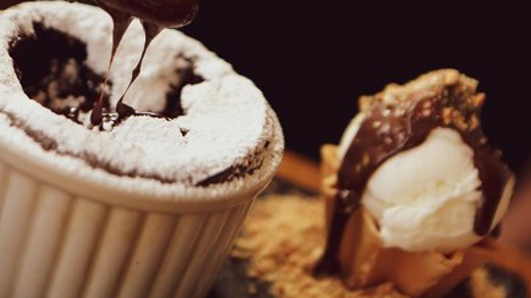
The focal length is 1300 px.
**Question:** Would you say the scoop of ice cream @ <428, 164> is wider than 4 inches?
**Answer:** no

